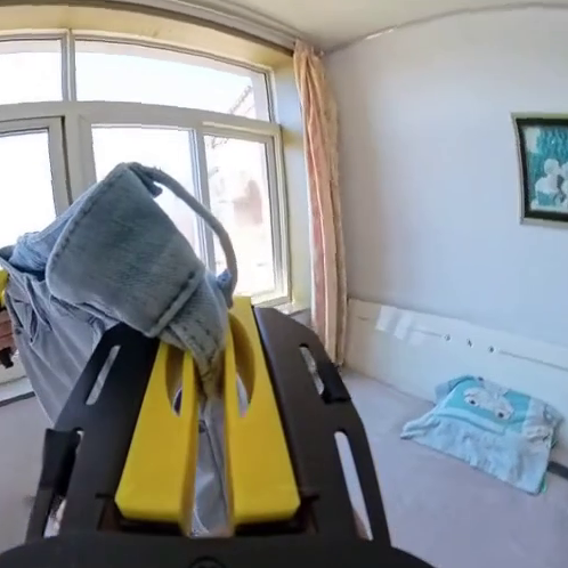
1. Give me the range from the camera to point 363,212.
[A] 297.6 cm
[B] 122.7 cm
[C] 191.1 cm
A
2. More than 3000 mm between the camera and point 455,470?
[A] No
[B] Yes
A
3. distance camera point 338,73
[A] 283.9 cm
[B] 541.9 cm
A
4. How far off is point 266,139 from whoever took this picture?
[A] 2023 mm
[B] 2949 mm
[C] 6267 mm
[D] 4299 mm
B
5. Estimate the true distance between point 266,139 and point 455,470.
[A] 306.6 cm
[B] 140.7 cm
A
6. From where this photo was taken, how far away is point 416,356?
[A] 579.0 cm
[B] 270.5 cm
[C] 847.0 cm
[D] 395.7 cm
B
